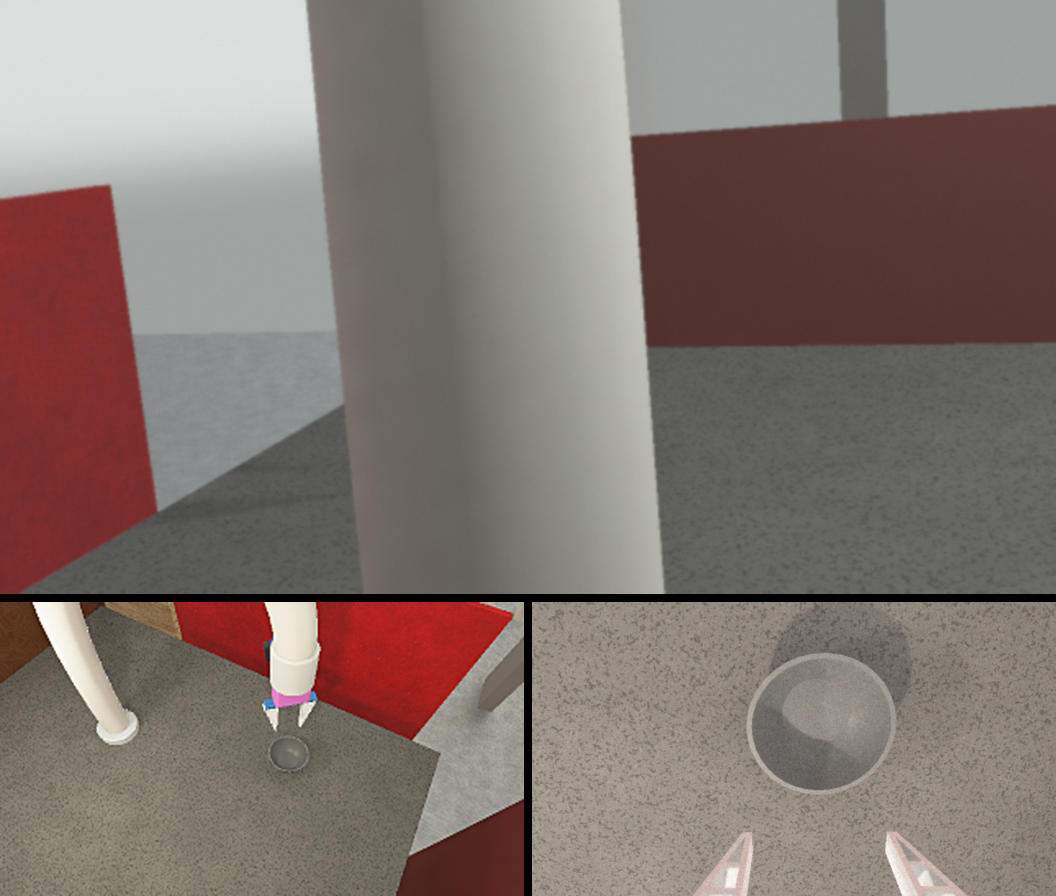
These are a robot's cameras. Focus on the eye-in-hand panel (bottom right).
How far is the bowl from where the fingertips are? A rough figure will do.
About 0.14 m.
